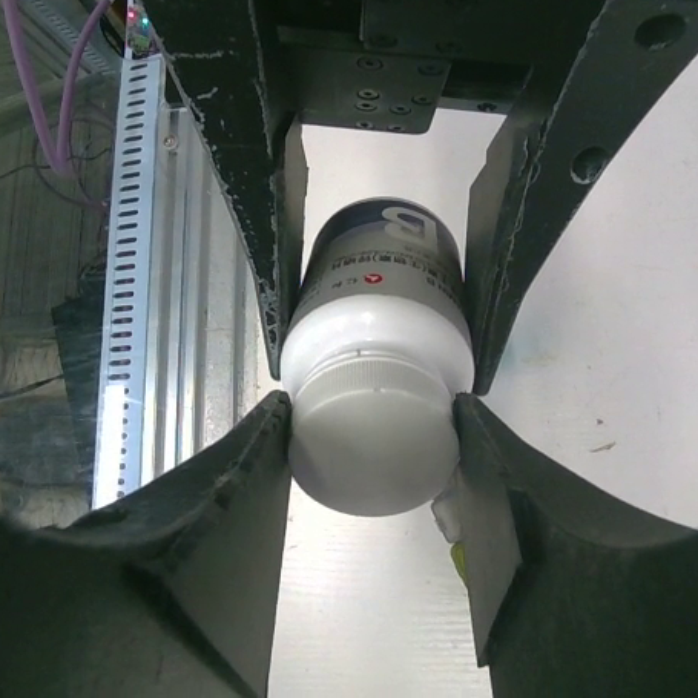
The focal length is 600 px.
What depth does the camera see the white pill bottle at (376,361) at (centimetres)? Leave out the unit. 13.1
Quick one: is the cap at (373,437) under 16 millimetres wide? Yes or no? No.
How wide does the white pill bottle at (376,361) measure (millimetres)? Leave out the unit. 47
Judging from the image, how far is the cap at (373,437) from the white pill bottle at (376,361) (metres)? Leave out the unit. 0.017
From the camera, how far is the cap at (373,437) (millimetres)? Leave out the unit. 130
